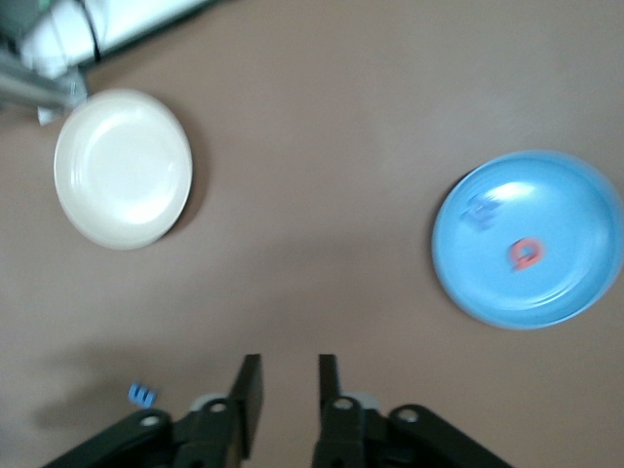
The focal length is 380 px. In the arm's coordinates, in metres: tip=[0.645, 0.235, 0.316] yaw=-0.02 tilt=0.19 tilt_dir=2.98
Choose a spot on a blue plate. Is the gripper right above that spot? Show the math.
Blue plate: pixel (531, 239)
Spot straight below the gripper: (350, 260)
Offset right in the picture ~ 0.210 m
Offset up in the picture ~ 0.027 m
Picture right, in the arm's axes = (cos(yaw), sin(yaw)) = (cos(-0.02), sin(-0.02)) = (1.000, -0.020)
Picture up, in the arm's axes = (-sin(yaw), cos(yaw)) = (0.020, 1.000)
Move = offset right * picture right + offset up * picture up = 0.210 * (1.000, -0.020) + 0.027 * (0.020, 1.000) = (0.211, 0.023) m
Goal = tip + move = (0.645, 0.235) + (0.211, 0.023) = (0.856, 0.258) m
Distance to move = sqrt(0.211**2 + 0.023**2) = 0.212 m
Lined up (within 0.02 m)? 0.212 >= 0.02, so no
